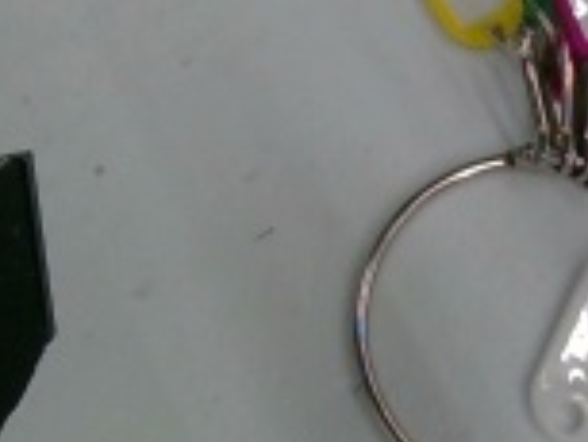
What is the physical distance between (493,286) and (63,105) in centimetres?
11.6

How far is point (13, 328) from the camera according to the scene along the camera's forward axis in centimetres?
8.9

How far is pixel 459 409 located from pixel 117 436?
0.08 m

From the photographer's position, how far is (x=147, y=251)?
205 mm

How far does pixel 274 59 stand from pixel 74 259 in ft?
0.23

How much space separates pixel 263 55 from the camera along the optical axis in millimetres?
213

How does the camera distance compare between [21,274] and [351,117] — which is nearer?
[21,274]

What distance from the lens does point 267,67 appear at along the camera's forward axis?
0.21 m

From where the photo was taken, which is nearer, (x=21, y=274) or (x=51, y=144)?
(x=21, y=274)

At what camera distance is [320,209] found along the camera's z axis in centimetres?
20.5

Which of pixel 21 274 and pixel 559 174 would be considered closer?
pixel 21 274

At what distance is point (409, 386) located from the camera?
0.645 ft

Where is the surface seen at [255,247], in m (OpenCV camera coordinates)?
(-0.009, 0.006, 0.204)

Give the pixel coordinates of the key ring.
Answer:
[543, 336]

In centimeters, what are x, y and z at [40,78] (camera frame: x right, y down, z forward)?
(-6.4, -3.7, 21.4)

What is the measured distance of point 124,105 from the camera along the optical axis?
0.21m

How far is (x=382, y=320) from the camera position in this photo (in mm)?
200
